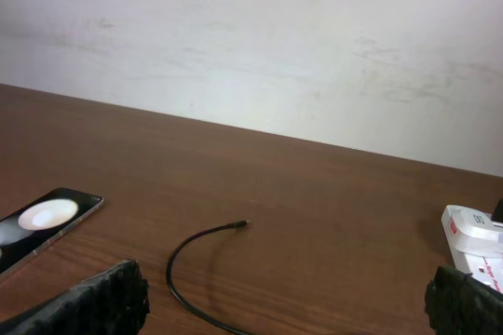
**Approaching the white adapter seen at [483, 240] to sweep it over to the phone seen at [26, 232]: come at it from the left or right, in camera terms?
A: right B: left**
A

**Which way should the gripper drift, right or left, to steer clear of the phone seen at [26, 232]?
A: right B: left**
A

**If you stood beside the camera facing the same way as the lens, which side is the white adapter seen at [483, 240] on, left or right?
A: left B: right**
B

